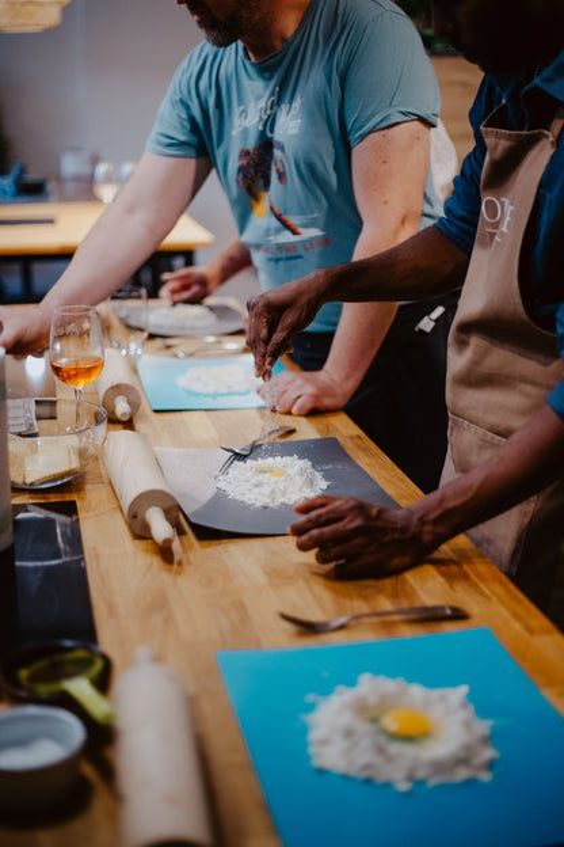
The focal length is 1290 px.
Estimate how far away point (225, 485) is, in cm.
193.0
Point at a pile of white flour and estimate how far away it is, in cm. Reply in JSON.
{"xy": [271, 481], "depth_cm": 193.2}
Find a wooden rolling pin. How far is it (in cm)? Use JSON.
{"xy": [157, 759], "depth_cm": 130.5}
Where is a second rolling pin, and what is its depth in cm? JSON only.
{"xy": [141, 486], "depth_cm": 177.1}
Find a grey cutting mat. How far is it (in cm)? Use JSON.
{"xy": [259, 517], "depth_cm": 184.2}
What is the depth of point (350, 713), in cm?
142.7
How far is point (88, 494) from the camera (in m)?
1.912
